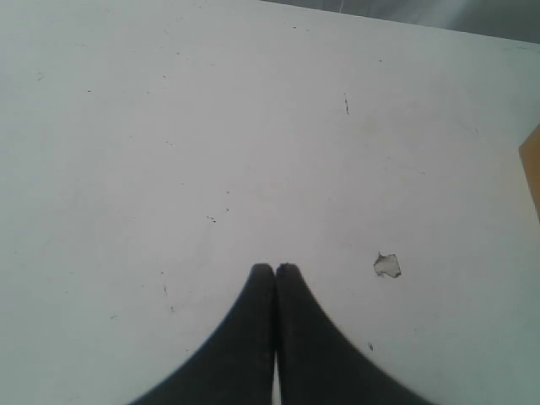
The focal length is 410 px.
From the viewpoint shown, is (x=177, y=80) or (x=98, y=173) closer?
(x=98, y=173)

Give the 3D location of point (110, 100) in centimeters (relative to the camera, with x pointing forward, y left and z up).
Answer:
(41.4, 15.7, 8.2)

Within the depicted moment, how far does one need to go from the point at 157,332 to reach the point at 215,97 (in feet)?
0.86

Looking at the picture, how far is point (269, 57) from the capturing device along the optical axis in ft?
1.71

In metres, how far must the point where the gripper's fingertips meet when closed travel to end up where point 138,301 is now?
0.17

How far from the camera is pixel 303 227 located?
13.02 inches

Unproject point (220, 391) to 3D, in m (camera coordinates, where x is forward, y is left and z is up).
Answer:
(0.062, 0.007, -0.030)

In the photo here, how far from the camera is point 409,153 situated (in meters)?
0.42

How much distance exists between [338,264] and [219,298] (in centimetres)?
9.2

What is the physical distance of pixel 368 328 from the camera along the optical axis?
0.28m

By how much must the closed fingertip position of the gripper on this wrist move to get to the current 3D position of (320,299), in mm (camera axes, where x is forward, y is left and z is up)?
(166, -34, -48)

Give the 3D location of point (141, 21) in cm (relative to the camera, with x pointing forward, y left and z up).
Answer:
(54.2, 16.4, 21.0)

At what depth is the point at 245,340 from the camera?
3.07 inches

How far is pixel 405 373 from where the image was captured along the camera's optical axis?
0.26 metres

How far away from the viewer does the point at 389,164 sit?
405 millimetres

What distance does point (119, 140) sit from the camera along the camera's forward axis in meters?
0.37

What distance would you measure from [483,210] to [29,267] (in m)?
0.37

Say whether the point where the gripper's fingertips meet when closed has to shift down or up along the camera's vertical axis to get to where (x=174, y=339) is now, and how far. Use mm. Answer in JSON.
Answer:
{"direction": "down", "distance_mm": 62}

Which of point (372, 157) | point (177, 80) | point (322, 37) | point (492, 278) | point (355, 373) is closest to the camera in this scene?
point (355, 373)

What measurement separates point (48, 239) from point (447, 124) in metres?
0.41

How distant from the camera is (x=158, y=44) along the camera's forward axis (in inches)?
19.89

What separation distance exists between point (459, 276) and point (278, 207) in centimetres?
14.8

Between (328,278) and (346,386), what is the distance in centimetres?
24.2

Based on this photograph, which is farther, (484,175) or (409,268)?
(484,175)

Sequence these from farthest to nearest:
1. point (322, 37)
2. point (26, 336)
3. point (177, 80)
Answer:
point (322, 37) > point (177, 80) > point (26, 336)

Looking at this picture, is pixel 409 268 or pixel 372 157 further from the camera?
pixel 372 157

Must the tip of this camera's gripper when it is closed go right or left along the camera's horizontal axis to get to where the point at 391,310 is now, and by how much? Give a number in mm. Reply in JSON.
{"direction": "right", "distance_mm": 83}
